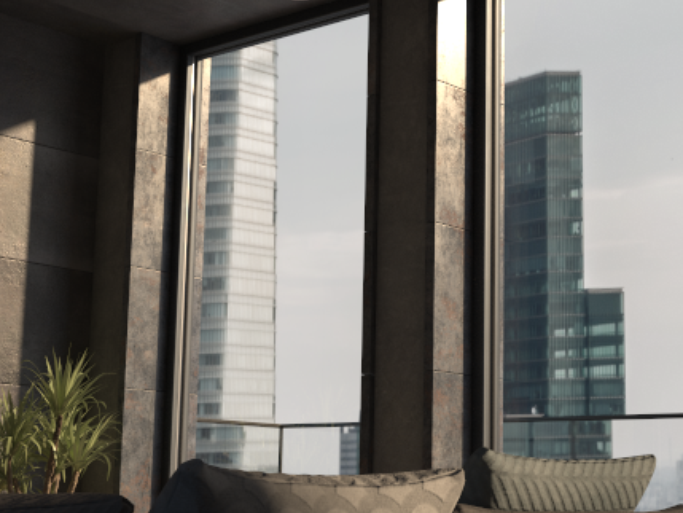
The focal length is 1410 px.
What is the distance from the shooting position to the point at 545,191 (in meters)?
5.70

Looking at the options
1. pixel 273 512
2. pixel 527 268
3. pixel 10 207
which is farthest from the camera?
pixel 10 207

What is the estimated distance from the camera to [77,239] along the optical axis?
23.4ft

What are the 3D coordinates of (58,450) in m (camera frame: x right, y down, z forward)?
(-1.26, 0.86, 6.25)

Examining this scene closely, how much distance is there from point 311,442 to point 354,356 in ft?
1.49

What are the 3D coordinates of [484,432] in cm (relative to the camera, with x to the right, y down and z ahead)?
(58, 72, 570)

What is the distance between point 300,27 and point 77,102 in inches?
49.8

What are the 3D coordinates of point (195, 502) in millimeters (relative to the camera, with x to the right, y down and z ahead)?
(-163, 275, 1572)

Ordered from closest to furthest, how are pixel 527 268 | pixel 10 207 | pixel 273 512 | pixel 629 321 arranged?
pixel 273 512 → pixel 629 321 → pixel 527 268 → pixel 10 207

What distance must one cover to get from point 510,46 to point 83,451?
266 centimetres

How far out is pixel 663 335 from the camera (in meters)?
5.25

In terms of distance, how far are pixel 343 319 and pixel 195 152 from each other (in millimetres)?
1404

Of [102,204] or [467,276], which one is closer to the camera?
[467,276]

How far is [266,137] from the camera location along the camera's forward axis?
6864 millimetres

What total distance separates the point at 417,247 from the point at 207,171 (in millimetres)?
1723

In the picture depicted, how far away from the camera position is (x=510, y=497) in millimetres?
2262

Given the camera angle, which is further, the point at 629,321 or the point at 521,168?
the point at 521,168

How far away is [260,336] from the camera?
670cm

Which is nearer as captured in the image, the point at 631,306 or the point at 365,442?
the point at 631,306

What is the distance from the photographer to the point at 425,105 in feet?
19.2

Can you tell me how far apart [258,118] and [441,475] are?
5.12 metres

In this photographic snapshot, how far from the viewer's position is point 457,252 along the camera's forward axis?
5.78 metres

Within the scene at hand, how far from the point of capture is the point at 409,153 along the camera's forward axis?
5.87m
